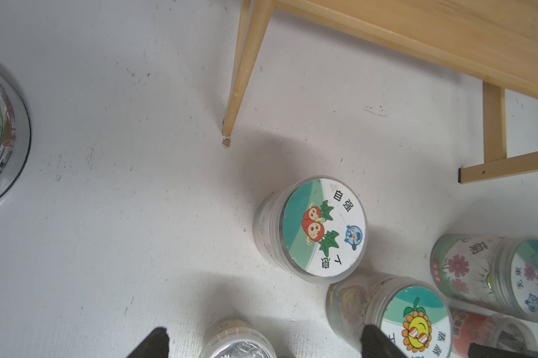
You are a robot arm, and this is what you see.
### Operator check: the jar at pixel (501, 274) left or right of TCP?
Right

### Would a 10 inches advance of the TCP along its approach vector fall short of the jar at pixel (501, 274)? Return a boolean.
False

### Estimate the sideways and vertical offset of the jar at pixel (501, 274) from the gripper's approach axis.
9.9 inches right, 3.8 inches down

